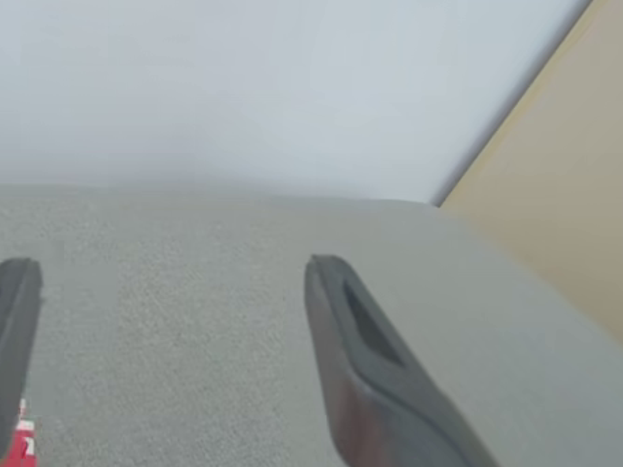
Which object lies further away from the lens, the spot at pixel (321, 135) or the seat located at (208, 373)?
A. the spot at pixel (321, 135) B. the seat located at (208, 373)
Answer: A
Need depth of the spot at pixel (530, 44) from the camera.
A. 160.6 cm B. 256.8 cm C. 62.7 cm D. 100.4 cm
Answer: D
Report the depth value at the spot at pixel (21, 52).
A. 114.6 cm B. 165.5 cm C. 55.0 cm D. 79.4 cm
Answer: C
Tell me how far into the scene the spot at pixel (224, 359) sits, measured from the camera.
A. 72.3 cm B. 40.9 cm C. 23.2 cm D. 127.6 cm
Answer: B
